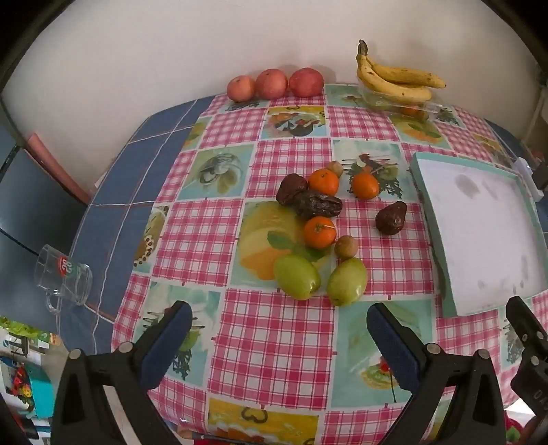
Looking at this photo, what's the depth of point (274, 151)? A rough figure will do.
It's 32 cm away.

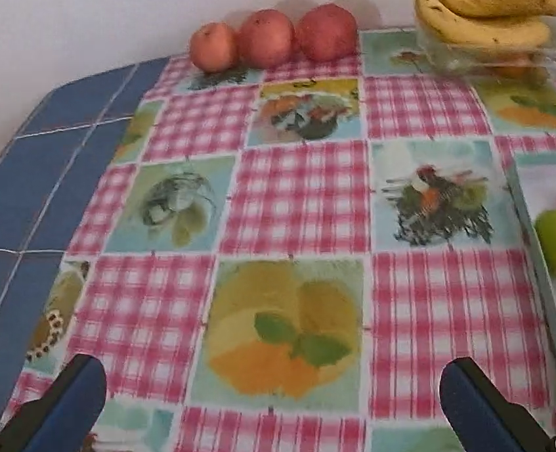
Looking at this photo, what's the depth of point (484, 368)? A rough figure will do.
It's 23 cm away.

